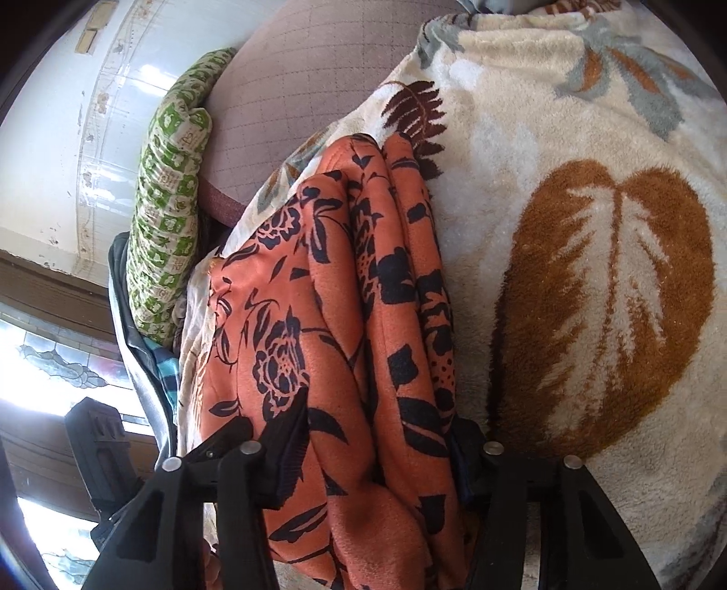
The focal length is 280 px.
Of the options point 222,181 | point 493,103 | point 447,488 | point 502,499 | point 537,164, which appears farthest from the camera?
point 222,181

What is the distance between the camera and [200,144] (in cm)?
29.3

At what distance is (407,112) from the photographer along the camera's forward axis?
18.3cm

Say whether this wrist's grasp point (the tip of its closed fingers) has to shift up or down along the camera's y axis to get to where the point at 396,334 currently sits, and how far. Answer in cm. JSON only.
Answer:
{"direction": "up", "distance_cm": 3.1}

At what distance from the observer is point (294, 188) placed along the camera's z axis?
0.940 feet

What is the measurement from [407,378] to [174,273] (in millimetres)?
511

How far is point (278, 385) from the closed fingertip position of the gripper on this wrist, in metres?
0.054

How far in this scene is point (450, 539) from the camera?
0.231 feet

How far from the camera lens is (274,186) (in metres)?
0.324

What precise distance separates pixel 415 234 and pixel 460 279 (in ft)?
0.115

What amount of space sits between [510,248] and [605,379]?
75 millimetres

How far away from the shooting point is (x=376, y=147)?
0.152 metres

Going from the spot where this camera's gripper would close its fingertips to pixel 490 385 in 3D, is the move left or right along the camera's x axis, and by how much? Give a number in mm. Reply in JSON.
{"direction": "right", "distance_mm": 53}

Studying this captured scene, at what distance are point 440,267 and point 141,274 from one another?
1.834 ft

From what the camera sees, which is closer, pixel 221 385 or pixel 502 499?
pixel 502 499

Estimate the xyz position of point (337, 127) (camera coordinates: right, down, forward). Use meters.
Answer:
(-0.033, -0.203, 0.244)

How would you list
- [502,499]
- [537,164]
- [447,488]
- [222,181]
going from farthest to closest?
[222,181]
[537,164]
[447,488]
[502,499]

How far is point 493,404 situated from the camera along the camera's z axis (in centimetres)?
11.0

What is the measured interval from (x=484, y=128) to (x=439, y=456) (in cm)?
18.4

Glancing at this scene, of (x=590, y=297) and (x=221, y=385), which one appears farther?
(x=221, y=385)

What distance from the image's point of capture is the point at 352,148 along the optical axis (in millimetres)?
153

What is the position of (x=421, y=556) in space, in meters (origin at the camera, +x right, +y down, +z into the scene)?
(0.017, 0.074, 0.062)

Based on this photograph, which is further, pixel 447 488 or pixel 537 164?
pixel 537 164

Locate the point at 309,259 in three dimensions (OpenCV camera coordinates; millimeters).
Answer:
(-28, -28, 129)

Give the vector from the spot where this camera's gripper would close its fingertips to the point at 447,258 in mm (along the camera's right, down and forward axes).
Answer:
(41, -69, 14)

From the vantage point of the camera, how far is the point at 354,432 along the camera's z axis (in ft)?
0.293

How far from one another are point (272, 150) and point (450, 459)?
41.8cm
